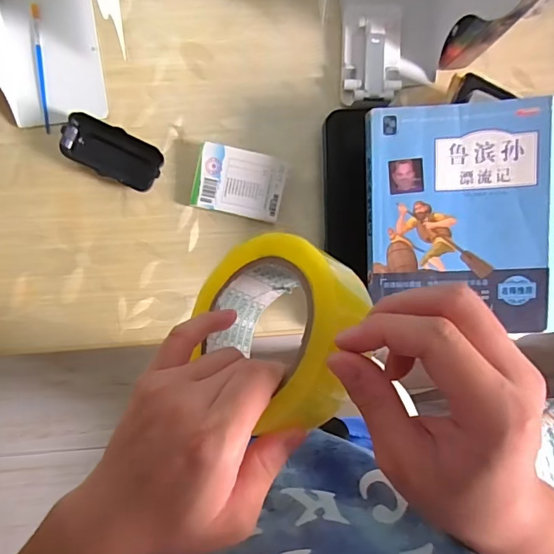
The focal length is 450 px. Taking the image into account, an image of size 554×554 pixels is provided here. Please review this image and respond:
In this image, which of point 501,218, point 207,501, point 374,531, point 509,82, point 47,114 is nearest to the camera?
point 207,501

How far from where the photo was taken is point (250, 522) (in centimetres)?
20.4

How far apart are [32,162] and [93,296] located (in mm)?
165

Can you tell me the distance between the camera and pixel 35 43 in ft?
1.68

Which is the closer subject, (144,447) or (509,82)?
(144,447)

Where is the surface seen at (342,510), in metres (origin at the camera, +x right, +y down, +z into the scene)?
(0.040, 0.142, 0.259)

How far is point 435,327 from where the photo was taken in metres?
0.19

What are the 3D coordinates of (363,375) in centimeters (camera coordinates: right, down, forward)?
(3.9, 4.6, 20.6)

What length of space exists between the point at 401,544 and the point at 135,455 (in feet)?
0.50

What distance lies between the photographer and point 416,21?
1.912ft

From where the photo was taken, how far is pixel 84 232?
51.9cm

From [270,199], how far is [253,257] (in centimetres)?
27.8

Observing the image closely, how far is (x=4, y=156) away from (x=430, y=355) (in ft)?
1.71

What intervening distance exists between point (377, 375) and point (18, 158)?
0.49 m

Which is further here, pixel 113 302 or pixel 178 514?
pixel 113 302

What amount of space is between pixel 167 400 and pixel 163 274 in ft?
1.09

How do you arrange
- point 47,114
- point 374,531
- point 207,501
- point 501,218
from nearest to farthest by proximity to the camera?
1. point 207,501
2. point 374,531
3. point 501,218
4. point 47,114

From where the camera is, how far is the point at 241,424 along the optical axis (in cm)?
20.0

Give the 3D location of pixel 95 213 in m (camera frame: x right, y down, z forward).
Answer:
(-0.212, -0.073, 0.518)

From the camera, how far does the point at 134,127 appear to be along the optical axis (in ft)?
1.72

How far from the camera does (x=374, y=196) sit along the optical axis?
0.47 meters

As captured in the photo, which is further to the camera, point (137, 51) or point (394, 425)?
point (137, 51)

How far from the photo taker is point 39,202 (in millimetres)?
511
